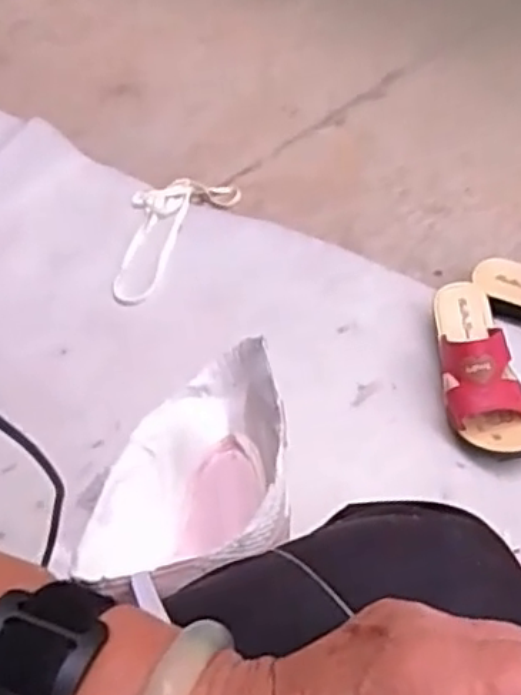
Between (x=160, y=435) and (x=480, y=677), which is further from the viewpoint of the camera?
(x=160, y=435)

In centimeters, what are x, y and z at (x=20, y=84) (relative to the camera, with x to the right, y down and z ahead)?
(-41.2, -46.4, 150.9)

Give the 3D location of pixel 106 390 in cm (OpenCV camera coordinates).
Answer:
(-17.6, 4.8, 100.4)

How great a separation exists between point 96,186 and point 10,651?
1069mm

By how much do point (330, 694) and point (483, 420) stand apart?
25.08 inches

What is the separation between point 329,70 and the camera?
1377mm

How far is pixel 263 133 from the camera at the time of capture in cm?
129.2

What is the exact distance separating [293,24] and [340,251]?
619mm

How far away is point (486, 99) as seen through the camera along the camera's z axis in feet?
3.940

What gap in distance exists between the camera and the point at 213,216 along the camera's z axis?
117.4 centimetres

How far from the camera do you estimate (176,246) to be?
3.757 ft

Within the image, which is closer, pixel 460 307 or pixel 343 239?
pixel 460 307

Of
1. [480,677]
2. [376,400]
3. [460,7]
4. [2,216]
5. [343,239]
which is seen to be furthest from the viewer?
[460,7]

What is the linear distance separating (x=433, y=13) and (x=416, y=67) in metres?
0.178

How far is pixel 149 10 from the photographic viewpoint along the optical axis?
158.6cm

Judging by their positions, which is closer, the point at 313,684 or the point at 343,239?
the point at 313,684

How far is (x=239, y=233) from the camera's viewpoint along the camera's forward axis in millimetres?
1144

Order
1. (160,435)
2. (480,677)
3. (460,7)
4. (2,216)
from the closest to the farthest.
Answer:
1. (480,677)
2. (160,435)
3. (2,216)
4. (460,7)

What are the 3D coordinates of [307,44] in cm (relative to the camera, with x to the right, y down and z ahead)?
(8.8, -54.2, 146.2)

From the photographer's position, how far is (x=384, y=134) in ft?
3.913

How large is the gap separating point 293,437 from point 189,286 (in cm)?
28.2

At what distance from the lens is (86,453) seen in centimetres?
95.2

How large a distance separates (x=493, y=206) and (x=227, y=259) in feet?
1.190
